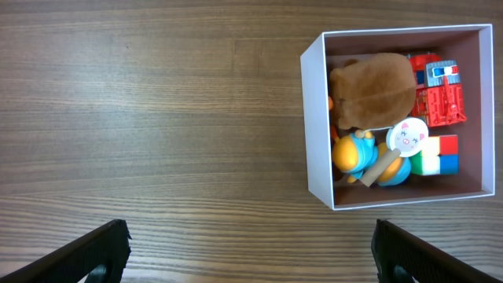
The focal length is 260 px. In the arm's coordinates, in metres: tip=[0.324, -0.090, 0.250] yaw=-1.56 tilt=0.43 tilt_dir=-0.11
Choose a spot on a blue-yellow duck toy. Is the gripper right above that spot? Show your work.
Blue-yellow duck toy: pixel (357, 153)
Spot straight below the gripper: (241, 160)
Offset right in the image ≈ 0.142 m
Offset up in the image ≈ 0.014 m
Image right, in the arm's axes = (cos(yaw), sin(yaw)) = (cos(-1.56), sin(-1.56)) = (0.011, -1.000)
Image up, in the arm's axes = (-sin(yaw), cos(yaw)) = (1.000, 0.011)
Move = offset right * image right + offset up * image up = 0.142 * (0.011, -1.000) + 0.014 * (1.000, 0.011) = (0.016, -0.142) m
New position = tip + move = (0.324, -0.090) + (0.016, -0.142) = (0.340, -0.232) m
Length of the move = sqrt(0.016^2 + (-0.142)^2) = 0.143 m
Lined up (within 0.02 m)? 0.143 >= 0.02, so no
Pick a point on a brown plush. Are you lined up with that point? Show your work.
Brown plush: pixel (372, 85)
Spot straight below the gripper: (241, 160)
Offset right in the image ≈ 0.147 m
Offset up in the image ≈ 0.093 m
Image right, in the arm's axes = (cos(yaw), sin(yaw)) = (cos(-1.56), sin(-1.56)) = (0.011, -1.000)
Image up, in the arm's axes = (-sin(yaw), cos(yaw)) = (1.000, 0.011)
Move = offset right * image right + offset up * image up = 0.147 * (0.011, -1.000) + 0.093 * (1.000, 0.011) = (0.095, -0.146) m
New position = tip + move = (0.324, -0.090) + (0.095, -0.146) = (0.419, -0.236) m
Length of the move = sqrt(0.095^2 + (-0.146)^2) = 0.174 m
Lined up (within 0.02 m)? 0.174 >= 0.02, so no
